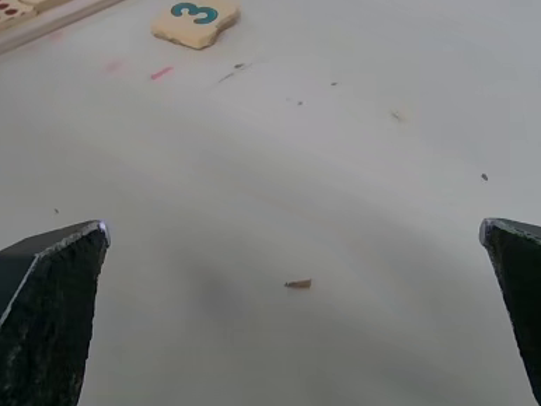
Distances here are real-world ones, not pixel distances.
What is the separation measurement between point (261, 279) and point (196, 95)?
0.09 meters

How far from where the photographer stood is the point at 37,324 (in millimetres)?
69

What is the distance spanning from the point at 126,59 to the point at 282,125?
73 millimetres

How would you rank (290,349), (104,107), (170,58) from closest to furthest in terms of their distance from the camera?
(290,349), (104,107), (170,58)

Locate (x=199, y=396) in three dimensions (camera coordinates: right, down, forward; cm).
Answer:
(-1.6, 4.5, 12.6)

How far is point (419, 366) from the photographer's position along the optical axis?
134mm

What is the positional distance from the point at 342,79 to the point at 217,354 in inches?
5.13

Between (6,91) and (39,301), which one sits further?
(6,91)

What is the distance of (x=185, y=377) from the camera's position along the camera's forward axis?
0.13 m

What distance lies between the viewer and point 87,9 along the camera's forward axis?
0.24 m

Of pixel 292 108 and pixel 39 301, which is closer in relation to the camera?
pixel 39 301

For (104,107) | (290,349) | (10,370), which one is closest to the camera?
(10,370)

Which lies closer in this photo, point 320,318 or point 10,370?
point 10,370

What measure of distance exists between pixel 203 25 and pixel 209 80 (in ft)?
0.11

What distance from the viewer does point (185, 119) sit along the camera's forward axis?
7.73 inches

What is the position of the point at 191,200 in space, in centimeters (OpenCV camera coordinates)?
(-2.5, -0.1, 16.9)

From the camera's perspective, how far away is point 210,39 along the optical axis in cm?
23.0

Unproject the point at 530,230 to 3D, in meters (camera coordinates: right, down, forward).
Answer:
(0.043, 0.005, 0.092)

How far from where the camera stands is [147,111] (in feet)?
0.65

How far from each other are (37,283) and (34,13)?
0.20m

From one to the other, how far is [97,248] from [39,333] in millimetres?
28

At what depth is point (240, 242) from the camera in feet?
0.52

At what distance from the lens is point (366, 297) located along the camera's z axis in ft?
0.49
